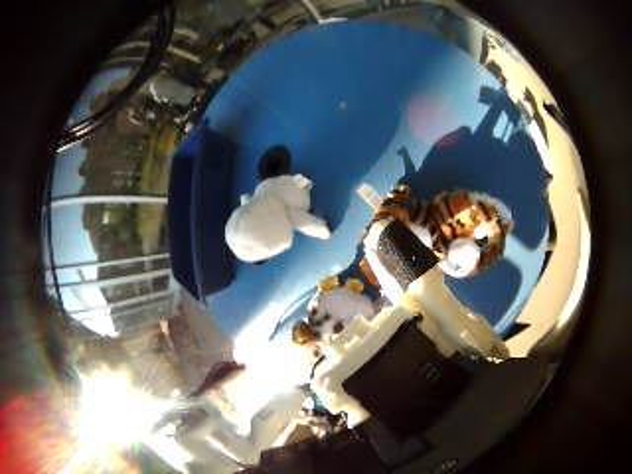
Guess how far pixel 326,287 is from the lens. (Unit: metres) 0.194 m
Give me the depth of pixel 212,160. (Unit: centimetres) 25.4 cm
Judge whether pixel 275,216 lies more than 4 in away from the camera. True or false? true
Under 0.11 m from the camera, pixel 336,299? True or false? false
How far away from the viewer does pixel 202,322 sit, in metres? 2.050 m
